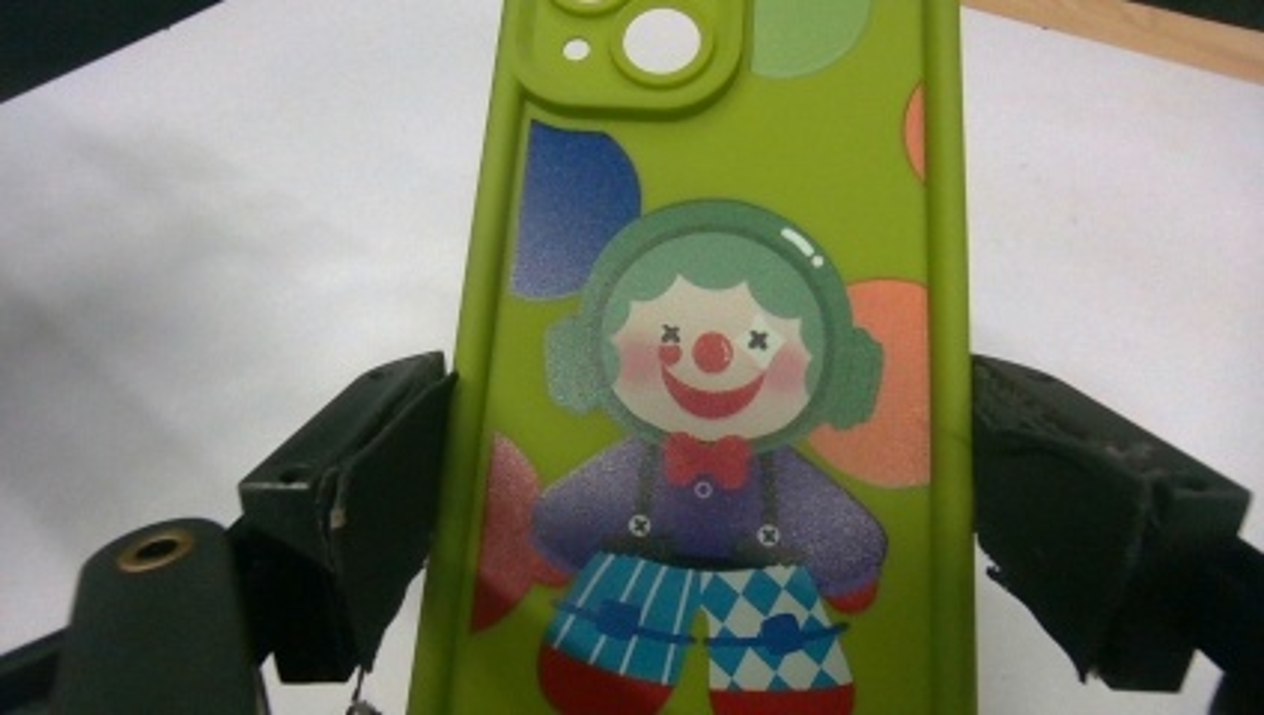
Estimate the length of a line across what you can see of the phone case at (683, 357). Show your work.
Actual span ≈ 6.6 cm
Opposite edges: (457, 357), (967, 357)
Span in the image = 967 - 457 = 510 px
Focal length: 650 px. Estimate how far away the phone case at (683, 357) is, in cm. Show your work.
Distance from the camera = focal length * actual span / span in the image = 650 * 6.6 / 510 = 8.4 cm
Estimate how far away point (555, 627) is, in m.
0.08
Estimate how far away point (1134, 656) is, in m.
0.06
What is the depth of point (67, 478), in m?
0.20
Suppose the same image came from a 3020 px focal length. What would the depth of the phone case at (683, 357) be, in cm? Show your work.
Distance from the camera = focal length * actual span / span in the image = 3020 * 6.6 / 510 = 39.1 cm
